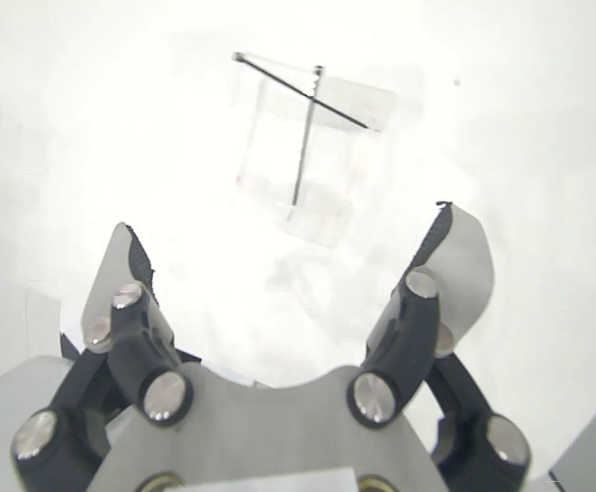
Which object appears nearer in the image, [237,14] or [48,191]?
[237,14]

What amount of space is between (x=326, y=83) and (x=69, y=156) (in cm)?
23.3

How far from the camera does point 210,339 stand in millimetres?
273

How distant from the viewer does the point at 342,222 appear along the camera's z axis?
0.706 ft

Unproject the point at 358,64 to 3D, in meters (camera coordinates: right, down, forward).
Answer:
(0.041, -0.123, 0.174)

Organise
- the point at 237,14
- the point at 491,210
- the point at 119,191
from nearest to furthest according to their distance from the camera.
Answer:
the point at 237,14 → the point at 491,210 → the point at 119,191

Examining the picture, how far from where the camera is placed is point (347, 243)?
0.221 metres

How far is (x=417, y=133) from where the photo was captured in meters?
0.186

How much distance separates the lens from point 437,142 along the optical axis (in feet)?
0.615

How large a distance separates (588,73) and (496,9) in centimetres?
6.7

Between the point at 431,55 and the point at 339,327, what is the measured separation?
21.4 cm

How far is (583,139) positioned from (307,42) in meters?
0.187

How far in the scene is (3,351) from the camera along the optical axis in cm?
148.0

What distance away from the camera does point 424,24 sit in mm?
162

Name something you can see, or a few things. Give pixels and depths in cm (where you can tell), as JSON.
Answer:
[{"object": "clear holder", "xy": [275, 159]}, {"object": "grey pin", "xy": [304, 146], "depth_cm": 19.7}, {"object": "black strip", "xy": [278, 79], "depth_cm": 17.9}]

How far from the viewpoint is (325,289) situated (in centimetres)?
23.8

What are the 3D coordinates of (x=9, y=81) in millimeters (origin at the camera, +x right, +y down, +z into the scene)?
(-254, -145, 202)

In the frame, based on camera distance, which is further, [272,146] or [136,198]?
[136,198]
